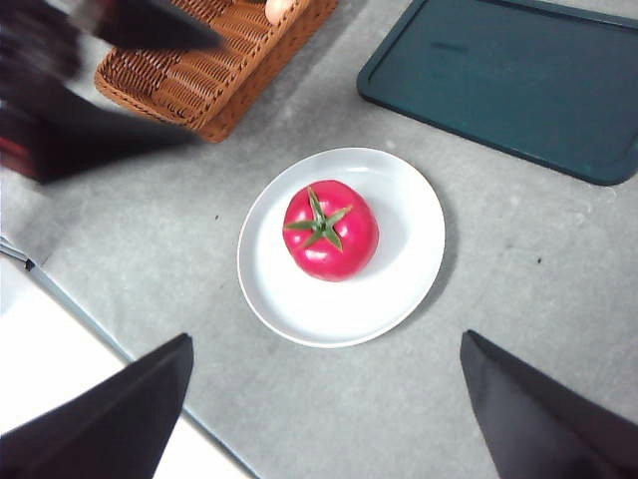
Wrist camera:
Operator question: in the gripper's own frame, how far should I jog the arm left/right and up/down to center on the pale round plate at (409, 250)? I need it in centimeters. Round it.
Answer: Move the gripper 7 cm right and 8 cm down.
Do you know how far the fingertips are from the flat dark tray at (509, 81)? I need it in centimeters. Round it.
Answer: 38 cm away.
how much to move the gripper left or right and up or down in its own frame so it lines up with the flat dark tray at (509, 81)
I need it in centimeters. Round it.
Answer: To line the gripper up with the flat dark tray at (509, 81) in its own frame, it should move 17 cm right and 6 cm up.
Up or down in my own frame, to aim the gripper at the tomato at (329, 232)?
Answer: In the gripper's own frame, the vertical direction toward the tomato at (329, 232) is down.
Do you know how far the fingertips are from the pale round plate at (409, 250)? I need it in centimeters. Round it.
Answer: 27 cm away.
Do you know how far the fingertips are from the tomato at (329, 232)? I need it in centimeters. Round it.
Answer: 22 cm away.
